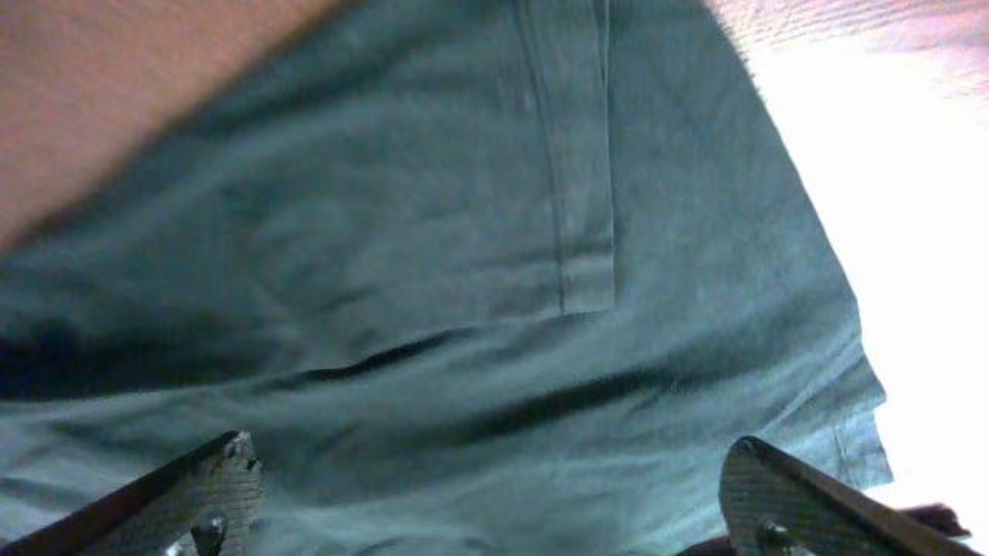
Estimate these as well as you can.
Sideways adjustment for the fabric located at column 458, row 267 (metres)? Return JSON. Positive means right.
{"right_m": -0.016}
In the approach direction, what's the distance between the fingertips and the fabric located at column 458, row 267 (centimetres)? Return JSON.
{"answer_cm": 14.0}
